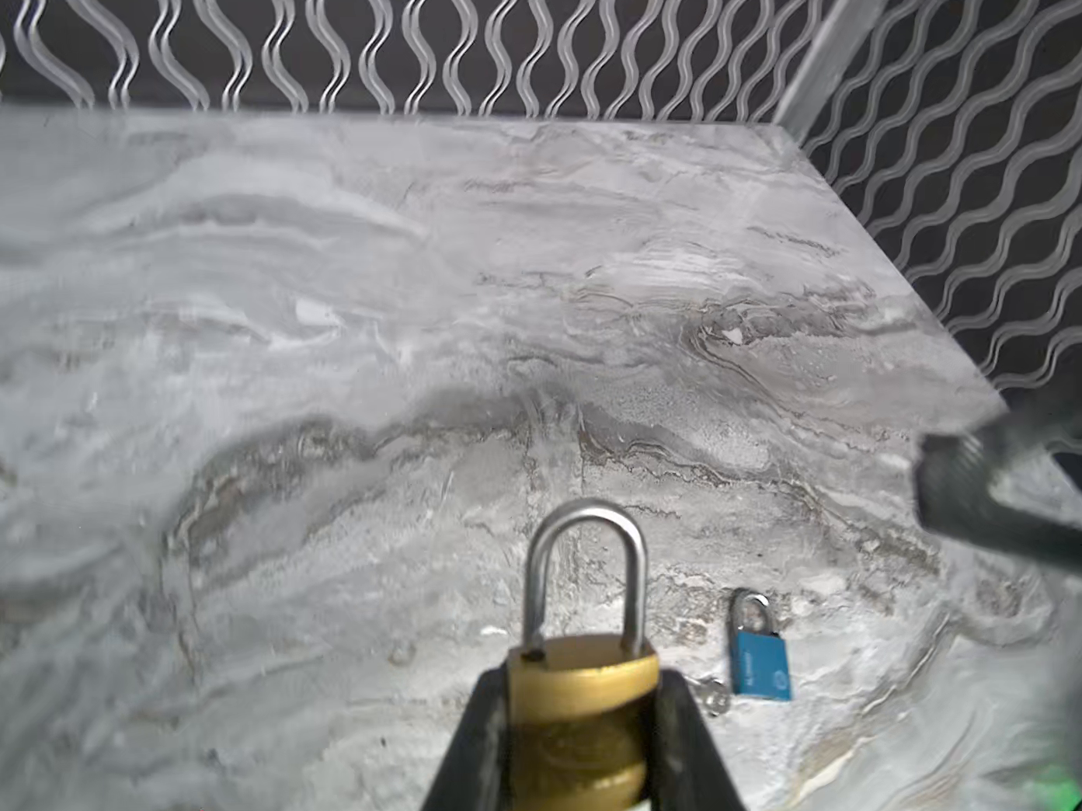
To bring the blue padlock at 759,663 to the horizontal middle of the image, push it to the left.
To place the blue padlock at 759,663 at the silver shackle, the robot would have to move it horizontally to the left in the image.
If the blue padlock at 759,663 were picked up and set down at the brass padlock at 582,704, it would have traveled across the image to the left.
